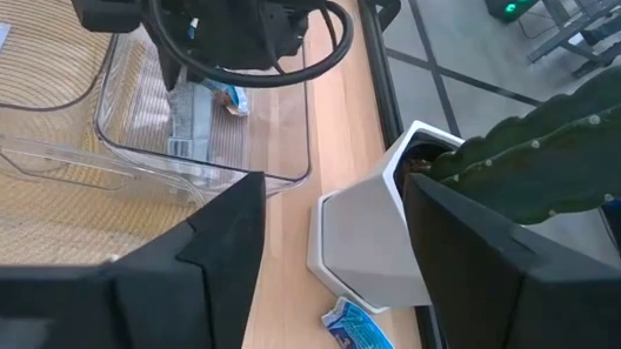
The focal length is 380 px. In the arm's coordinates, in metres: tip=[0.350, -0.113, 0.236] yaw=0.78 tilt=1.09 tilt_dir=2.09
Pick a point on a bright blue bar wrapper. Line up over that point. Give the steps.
Bright blue bar wrapper: pixel (353, 329)
Where the gripper would land: (167, 340)
Error right in the image ~ 0.149 m
Error up in the image ~ 0.016 m
Image right, in the arm's axes = (cos(yaw), sin(yaw)) = (cos(0.78), sin(0.78)) = (0.711, 0.703)
Image up, in the arm's axes = (-sin(yaw), cos(yaw)) = (-0.703, 0.711)
Move = error right * image right + error up * image up = 0.149 * (0.711, 0.703) + 0.016 * (-0.703, 0.711) = (0.095, 0.116) m
Goal = tip + move = (0.350, -0.113) + (0.095, 0.116) = (0.445, 0.003) m
Distance to move = sqrt(0.095**2 + 0.116**2) = 0.150 m
Lined up before the move (within 0.02 m)? 0.150 >= 0.02, so no
